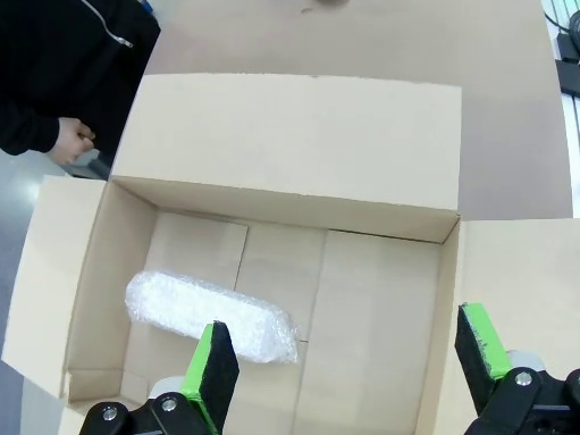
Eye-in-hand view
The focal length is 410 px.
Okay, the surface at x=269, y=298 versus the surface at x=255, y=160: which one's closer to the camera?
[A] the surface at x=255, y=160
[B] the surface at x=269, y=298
A
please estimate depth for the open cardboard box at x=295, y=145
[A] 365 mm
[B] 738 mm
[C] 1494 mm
A
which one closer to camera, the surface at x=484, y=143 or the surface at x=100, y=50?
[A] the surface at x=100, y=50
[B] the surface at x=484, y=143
B
